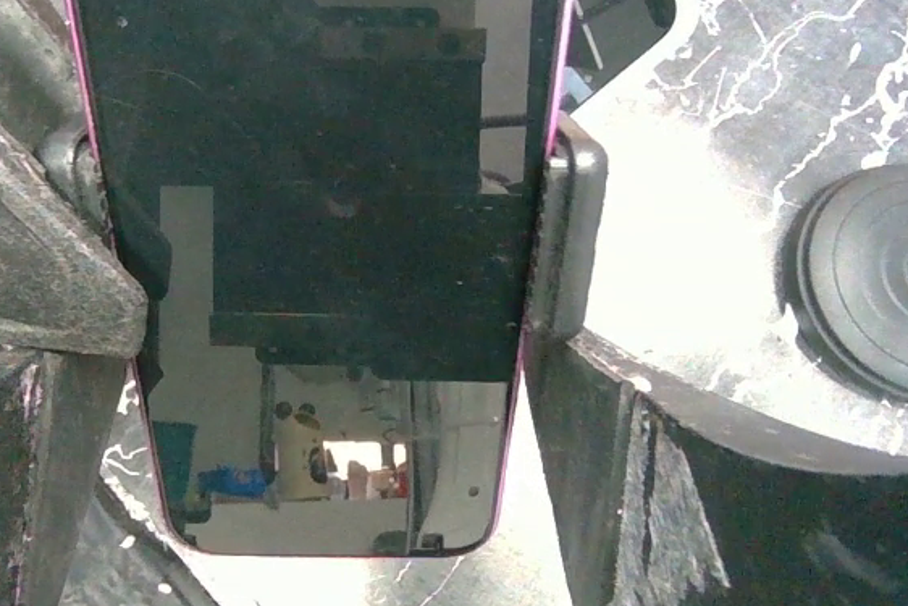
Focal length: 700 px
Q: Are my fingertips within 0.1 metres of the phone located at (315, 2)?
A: yes
